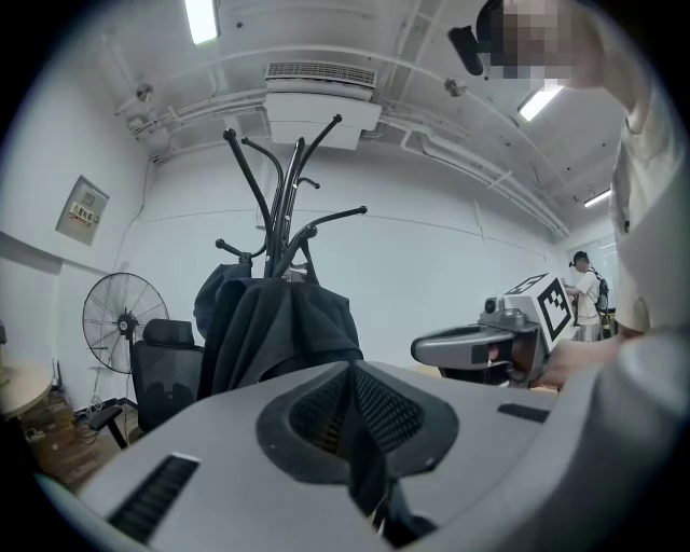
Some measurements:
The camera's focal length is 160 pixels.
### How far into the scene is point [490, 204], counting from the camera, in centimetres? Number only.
193.8

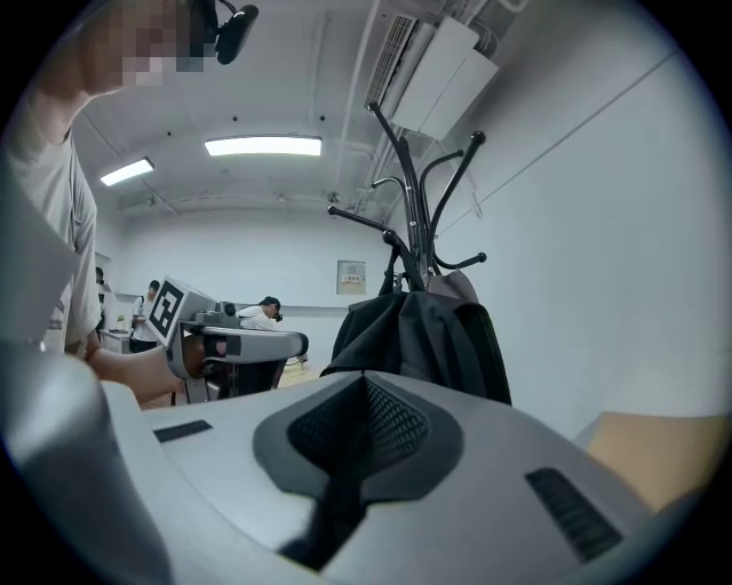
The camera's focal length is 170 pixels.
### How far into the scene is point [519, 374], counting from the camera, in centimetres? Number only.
81.6

